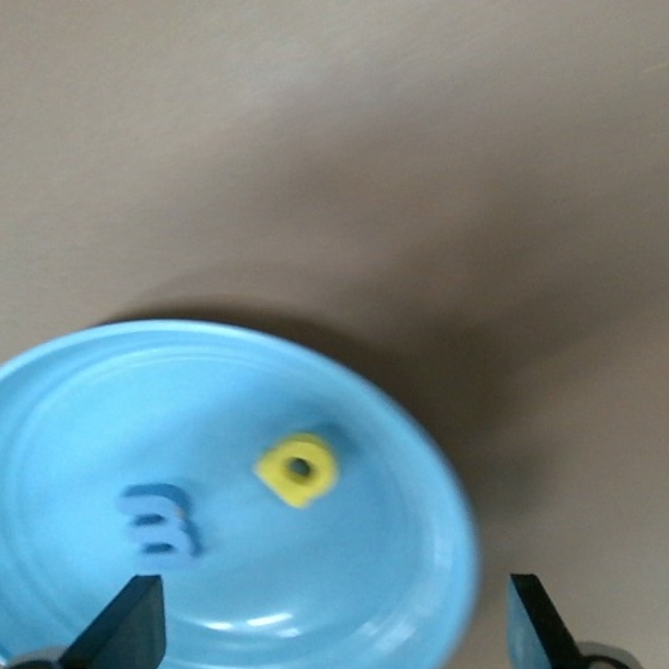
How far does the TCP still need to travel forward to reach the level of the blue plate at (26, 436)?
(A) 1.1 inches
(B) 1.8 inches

B

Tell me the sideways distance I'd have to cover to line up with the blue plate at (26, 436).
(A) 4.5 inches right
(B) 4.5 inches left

B

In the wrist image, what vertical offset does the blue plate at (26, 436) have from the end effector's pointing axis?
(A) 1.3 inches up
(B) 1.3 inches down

A

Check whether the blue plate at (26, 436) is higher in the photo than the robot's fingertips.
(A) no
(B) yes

B

